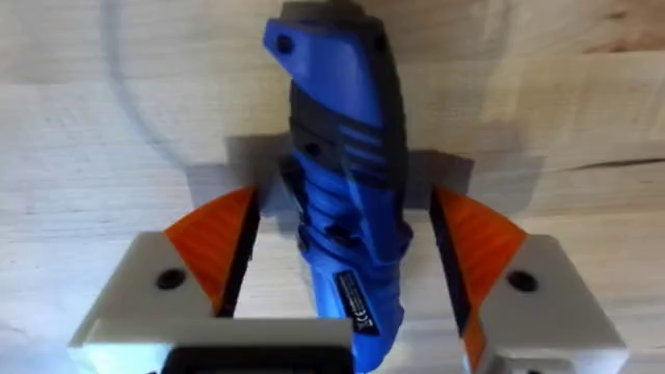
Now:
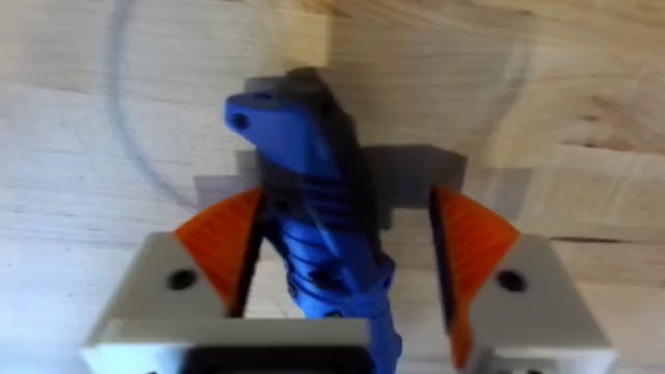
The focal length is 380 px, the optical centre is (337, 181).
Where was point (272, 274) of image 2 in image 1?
[288, 245]
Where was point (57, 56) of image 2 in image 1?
[23, 47]
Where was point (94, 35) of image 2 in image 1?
[52, 18]
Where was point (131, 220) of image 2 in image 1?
[137, 208]
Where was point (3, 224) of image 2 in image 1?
[20, 228]
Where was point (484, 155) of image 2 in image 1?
[494, 81]
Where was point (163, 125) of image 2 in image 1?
[144, 103]
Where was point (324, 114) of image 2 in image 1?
moved
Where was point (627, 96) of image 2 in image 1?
out of view
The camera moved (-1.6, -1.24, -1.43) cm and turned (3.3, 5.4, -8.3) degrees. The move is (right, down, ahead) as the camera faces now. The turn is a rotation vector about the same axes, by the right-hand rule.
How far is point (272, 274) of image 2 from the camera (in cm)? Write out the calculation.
Same point in image 1: (288, 245)
Lens distortion: small
Corrected for the turn = (288, 245) rotated by (-3.3, -5.4, 8.3) degrees = (240, 258)
Parallax in x = 240 − 272 = -32 px
Pixels from centre = 240 − 337 = -97 px
Depth = (focal length × move right − pixels from centre × move ahead) / parallax = (380 × (-1.6) − (-97) × (-1.43)) / (-32) = (-608 − 138.71) / (-32) = -746.71 / (-32) = 23.3 cm
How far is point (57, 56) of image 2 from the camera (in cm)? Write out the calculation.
Same point in image 1: (23, 47)
Lens distortion: small
Corrected for the turn = (23, 47) rotated by (-3.3, -5.4, 8.3) degrees = (-11, 12)
Parallax in x = -11 − 57 = -68 px
Pixels from centre = -11 − 337 = -348 px
Depth = (focal length × move right − pixels from centre × move ahead) / parallax = (380 × (-1.6) − (-348) × (-1.43)) / (-68) = (-608 − 497.64) / (-68) = -1105.64 / (-68) = 16.3 cm
